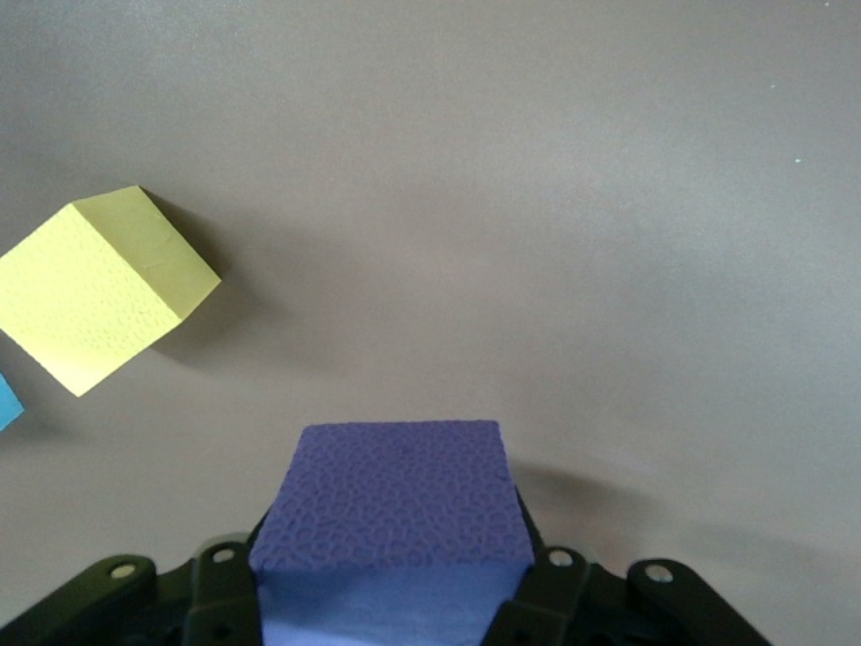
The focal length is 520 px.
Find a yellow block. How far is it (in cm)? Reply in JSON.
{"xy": [105, 276], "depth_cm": 20.6}
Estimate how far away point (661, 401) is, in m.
0.328
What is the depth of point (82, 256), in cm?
20.2
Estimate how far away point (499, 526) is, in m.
0.113
